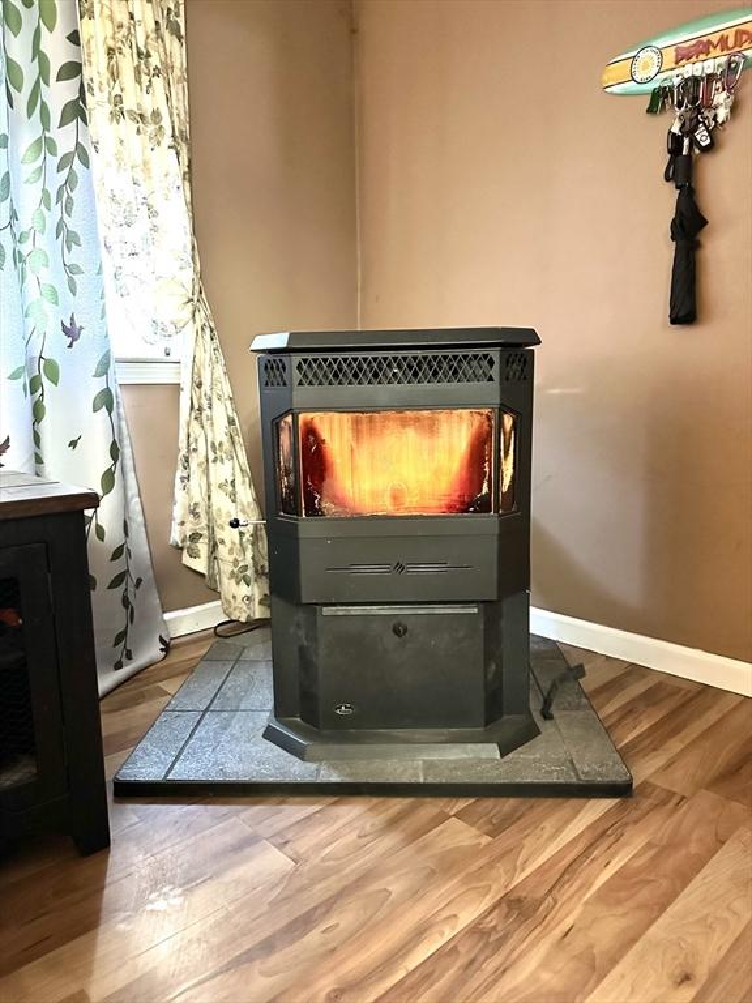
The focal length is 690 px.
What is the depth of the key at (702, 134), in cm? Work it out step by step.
Endpoints: (700, 118), (706, 153)
True size: about 8.7 cm
Size in pixels = sqrt((706 - 700)^2 + (153 - 118)^2) = 36 px
Depth = focal length * true size / size in pixels = 690 * 8.7 / 36 = 166.7 cm
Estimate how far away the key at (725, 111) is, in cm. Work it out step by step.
Endpoints: (725, 91), (719, 127)
True size: about 9.2 cm
Size in pixels = sqrt((725 - 719)^2 + (127 - 91)^2) = 36 px
Depth = focal length * true size / size in pixels = 690 * 9.2 / 36 = 176.3 cm
